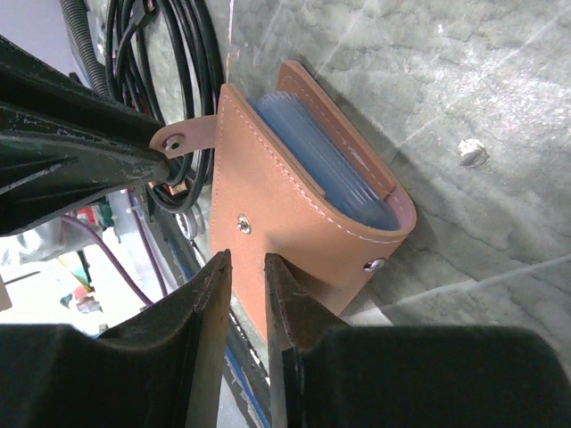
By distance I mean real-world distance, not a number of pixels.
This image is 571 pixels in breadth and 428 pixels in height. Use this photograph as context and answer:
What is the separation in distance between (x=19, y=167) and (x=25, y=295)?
3.50m

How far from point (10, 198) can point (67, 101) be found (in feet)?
0.17

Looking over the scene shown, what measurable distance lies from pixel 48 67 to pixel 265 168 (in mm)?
97

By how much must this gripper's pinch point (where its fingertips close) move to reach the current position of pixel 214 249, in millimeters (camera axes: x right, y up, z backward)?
(-22, 0, -49)

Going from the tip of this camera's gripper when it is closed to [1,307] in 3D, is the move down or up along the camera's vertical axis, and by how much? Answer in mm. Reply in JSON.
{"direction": "down", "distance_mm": 209}

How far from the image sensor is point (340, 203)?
114 millimetres

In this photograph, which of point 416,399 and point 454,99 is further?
point 454,99

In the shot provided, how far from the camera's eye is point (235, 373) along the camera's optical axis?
335 millimetres

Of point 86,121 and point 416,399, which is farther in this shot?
point 86,121

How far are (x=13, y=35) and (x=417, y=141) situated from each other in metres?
0.69

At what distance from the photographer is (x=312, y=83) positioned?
126 millimetres

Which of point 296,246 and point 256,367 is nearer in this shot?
point 296,246

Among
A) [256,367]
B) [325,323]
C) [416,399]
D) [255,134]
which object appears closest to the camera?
[416,399]

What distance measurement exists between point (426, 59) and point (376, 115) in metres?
0.02

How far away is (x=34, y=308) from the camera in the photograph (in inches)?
113.84

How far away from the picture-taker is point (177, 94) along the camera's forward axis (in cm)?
25.0

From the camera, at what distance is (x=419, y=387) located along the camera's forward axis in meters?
0.03

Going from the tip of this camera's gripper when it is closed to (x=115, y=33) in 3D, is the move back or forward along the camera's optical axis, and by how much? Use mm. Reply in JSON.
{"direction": "forward", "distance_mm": 126}

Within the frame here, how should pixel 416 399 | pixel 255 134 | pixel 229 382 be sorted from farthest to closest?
pixel 229 382 > pixel 255 134 > pixel 416 399

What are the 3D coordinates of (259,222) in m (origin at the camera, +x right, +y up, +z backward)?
(-0.010, -0.003, -0.146)

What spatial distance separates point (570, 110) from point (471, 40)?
24mm

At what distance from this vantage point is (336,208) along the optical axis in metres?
0.11

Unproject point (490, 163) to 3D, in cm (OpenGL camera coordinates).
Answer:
(4.5, 1.1, -8.7)

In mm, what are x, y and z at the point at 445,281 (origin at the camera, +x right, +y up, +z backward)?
(44, -18, -109)

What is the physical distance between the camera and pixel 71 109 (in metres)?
0.15

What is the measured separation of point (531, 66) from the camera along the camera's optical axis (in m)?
0.07

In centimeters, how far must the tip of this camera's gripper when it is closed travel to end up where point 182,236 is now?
22.8
